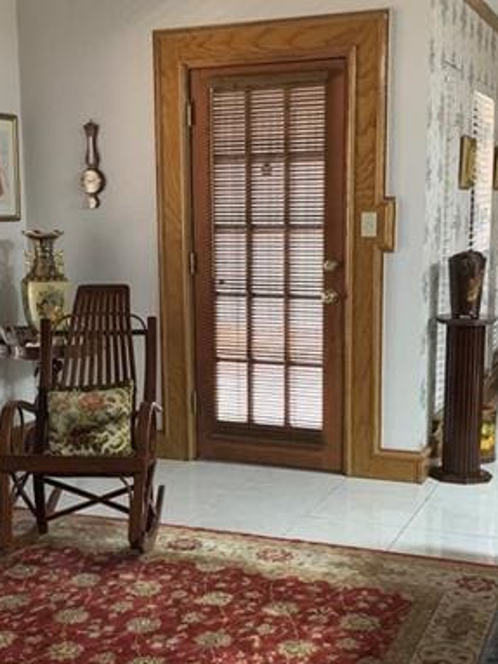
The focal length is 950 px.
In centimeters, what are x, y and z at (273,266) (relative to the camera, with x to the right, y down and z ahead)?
(12, -33, 483)

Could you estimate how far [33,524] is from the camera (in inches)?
158

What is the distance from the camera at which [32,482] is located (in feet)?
13.9

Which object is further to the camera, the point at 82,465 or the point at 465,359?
the point at 465,359

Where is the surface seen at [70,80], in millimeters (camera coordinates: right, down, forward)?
(-955, -1339, 5076)

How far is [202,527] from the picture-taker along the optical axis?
398 centimetres

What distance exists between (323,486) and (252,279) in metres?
1.11

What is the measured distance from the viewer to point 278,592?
3305 millimetres

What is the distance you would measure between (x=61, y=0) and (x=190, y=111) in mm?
943

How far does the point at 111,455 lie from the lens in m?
3.78

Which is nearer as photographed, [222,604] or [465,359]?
[222,604]

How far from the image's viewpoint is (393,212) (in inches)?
177

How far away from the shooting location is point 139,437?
3.72m

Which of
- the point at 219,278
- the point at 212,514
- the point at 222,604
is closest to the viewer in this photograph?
the point at 222,604

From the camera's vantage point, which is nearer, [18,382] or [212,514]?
[212,514]

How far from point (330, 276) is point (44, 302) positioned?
1.46m

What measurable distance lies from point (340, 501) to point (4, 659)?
1.94m

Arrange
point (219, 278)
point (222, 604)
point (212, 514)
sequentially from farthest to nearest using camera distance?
point (219, 278), point (212, 514), point (222, 604)

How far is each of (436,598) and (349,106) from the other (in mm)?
2359

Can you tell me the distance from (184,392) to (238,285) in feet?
2.13

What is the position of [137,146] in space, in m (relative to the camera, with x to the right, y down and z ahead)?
(-0.58, -0.97, 4.98)

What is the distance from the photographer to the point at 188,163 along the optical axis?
4.90 meters

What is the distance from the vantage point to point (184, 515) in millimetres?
4165
